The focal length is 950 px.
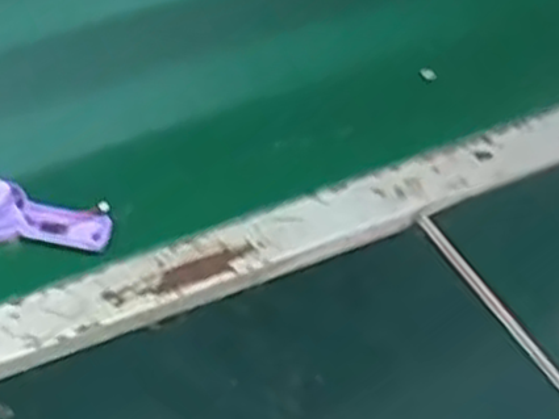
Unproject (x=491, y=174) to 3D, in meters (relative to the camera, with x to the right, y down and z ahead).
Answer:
(0.139, -0.023, 0.668)

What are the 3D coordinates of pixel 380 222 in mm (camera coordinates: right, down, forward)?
(64, 9, 631)

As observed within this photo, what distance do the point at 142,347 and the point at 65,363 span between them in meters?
0.046

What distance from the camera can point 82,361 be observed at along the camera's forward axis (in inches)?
21.07

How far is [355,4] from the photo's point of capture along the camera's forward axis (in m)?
0.944

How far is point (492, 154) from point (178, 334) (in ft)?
0.854

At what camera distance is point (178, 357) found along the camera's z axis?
541mm

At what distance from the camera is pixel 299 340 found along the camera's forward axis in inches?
22.09

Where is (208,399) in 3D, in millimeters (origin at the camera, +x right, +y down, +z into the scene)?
(-39, 106, 525)

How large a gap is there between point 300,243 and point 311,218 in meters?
0.021

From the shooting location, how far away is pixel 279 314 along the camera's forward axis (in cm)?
57.2

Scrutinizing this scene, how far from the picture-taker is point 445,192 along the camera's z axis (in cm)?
65.3

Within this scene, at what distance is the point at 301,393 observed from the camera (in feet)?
1.761

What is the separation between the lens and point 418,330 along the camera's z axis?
1.877 feet

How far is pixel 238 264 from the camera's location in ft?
1.946

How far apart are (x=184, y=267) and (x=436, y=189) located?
0.589 ft
